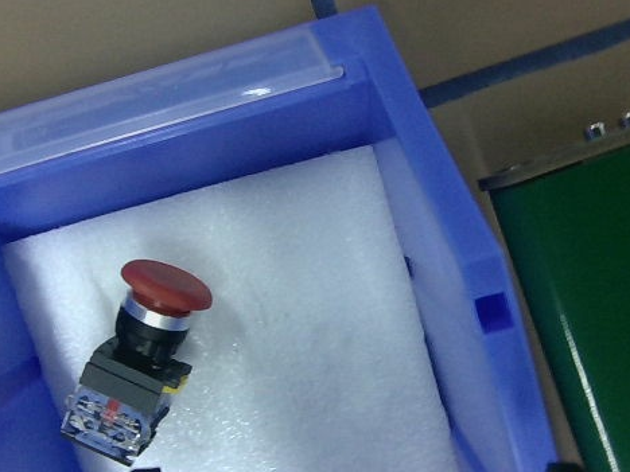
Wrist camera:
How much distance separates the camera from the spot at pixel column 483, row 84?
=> Its depth is about 29.9 centimeters.
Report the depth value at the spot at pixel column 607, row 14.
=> About 29.8 centimeters from the camera.
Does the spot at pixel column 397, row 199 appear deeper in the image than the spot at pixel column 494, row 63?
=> no
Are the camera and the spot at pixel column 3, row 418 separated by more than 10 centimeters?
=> yes
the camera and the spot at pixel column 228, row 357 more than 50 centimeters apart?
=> no
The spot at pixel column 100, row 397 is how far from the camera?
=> Depth: 24.6 centimeters.
